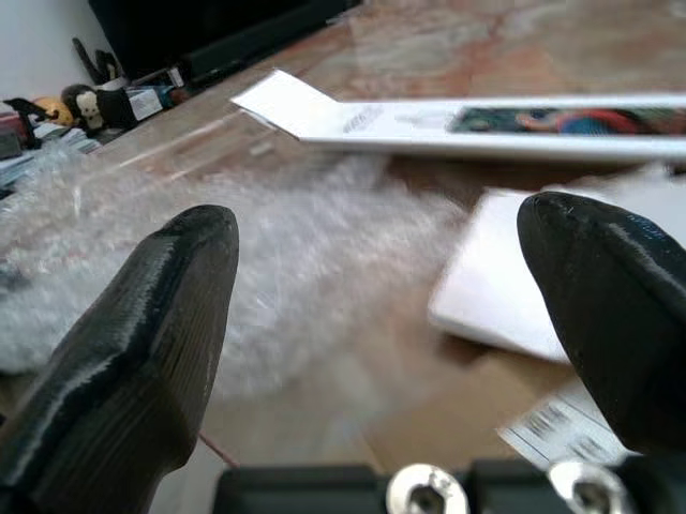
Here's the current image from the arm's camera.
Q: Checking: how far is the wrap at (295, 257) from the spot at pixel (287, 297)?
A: 2.3 cm
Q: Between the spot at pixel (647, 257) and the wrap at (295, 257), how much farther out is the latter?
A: 12.8 cm
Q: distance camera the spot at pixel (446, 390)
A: 13.0 cm
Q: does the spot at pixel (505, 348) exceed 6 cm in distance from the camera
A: Yes
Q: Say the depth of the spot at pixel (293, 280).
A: 18.0 cm
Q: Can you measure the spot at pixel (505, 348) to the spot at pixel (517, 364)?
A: 0.6 cm
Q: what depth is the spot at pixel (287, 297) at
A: 17.4 cm
